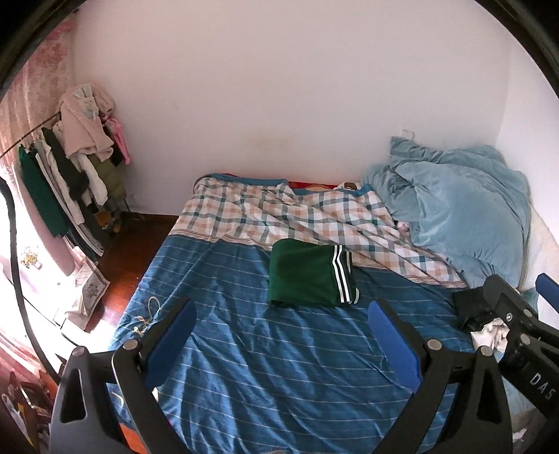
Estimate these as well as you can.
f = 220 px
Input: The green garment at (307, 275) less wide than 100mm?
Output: No.
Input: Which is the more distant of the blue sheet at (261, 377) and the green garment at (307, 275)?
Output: The farther one is the green garment.
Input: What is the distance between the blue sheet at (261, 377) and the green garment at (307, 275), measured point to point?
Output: That's roughly 397mm.
